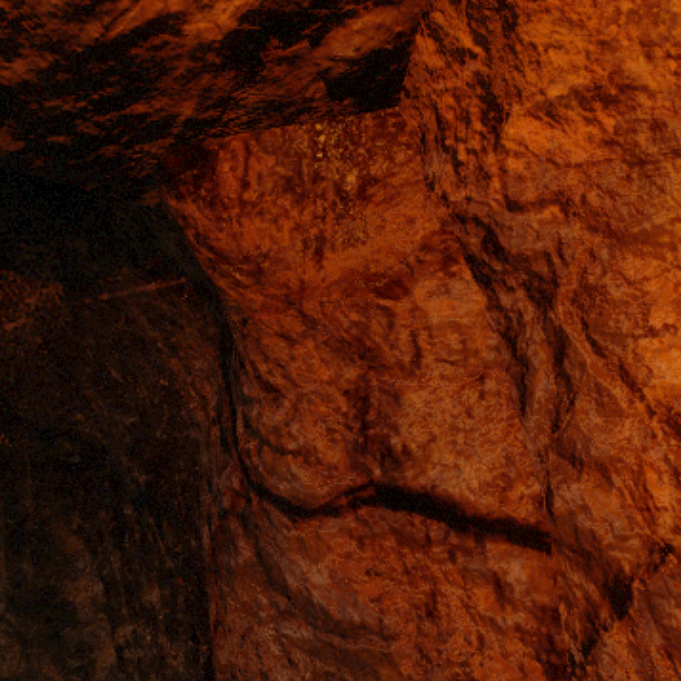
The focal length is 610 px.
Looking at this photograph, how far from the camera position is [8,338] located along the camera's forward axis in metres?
2.77

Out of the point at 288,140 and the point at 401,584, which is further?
the point at 288,140

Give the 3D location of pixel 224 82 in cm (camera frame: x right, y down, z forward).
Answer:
(-29, -66, 160)

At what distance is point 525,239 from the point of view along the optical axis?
150 cm

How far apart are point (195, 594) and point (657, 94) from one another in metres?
2.32

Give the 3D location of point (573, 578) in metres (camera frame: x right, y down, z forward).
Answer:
(0.53, 0.54, 1.35)

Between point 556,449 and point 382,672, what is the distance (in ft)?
2.65

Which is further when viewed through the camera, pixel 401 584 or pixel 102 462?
pixel 102 462

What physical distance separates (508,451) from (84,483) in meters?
2.10

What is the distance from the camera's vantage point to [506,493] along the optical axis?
4.99 feet

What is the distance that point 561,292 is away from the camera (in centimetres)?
143

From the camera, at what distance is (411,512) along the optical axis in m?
1.67

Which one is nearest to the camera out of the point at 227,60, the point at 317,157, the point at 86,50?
the point at 86,50

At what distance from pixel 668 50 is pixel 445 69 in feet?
1.91

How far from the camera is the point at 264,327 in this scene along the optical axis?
1.93 m

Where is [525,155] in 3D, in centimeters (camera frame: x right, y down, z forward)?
(46, -45, 143)

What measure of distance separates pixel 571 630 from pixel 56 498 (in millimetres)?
2393

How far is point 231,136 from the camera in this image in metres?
1.79

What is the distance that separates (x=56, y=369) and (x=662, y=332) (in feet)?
8.17

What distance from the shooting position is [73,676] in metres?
2.93

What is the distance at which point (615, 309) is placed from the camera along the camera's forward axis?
1295 millimetres

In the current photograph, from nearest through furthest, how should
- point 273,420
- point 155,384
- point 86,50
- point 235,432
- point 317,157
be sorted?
1. point 86,50
2. point 317,157
3. point 273,420
4. point 235,432
5. point 155,384

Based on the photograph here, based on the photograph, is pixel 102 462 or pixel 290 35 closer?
pixel 290 35
